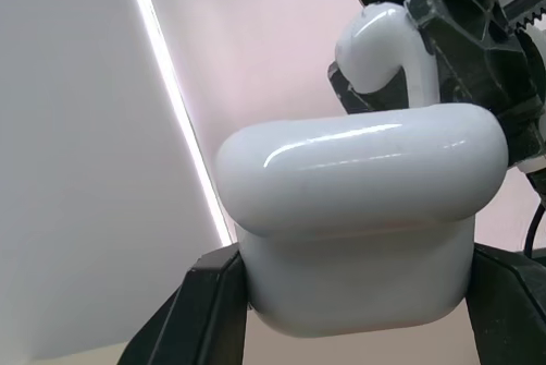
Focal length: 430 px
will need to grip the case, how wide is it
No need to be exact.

45 millimeters

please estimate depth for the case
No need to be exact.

74 millimeters

